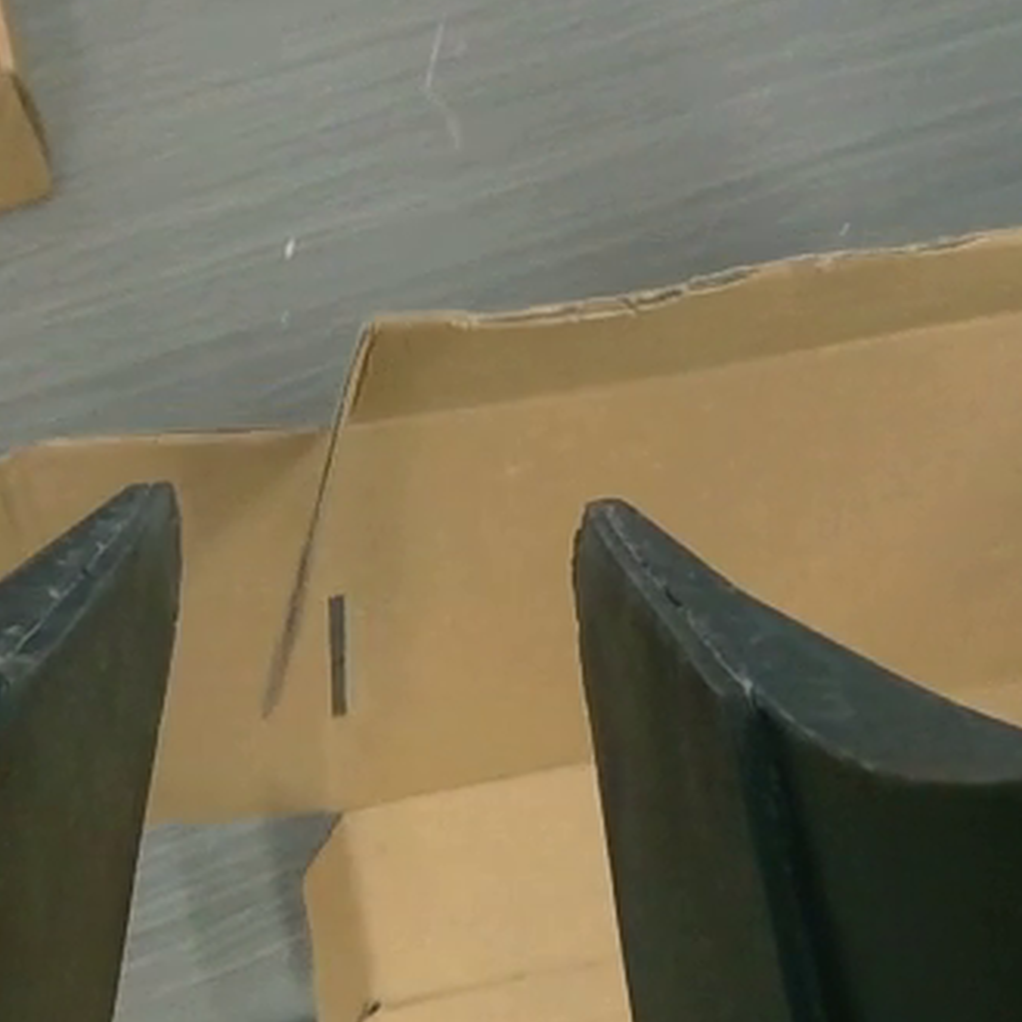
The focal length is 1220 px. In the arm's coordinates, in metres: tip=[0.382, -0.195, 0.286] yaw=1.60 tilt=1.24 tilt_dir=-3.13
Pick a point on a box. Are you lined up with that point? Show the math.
Box: pixel (1004, 459)
Where the gripper would land if lowered straight down: (338, 664)
Error right in the image ~ 0.164 m
Error up in the image ~ 0.047 m
Image right, in the arm's axes = (cos(yaw), sin(yaw)) = (cos(1.60), sin(1.60)) = (-0.029, 1.000)
Image up, in the arm's axes = (-sin(yaw), cos(yaw)) = (-1.000, -0.029)
Move = error right * image right + error up * image up = 0.164 * (-0.029, 1.000) + 0.047 * (-1.000, -0.029) = (-0.052, 0.163) m
Goal = tip + move = (0.382, -0.195) + (-0.052, 0.163) = (0.330, -0.032) m
Distance to move = sqrt((-0.052)**2 + 0.163**2) = 0.171 m
Lined up (within 0.02 m)? 0.171 >= 0.02, so no
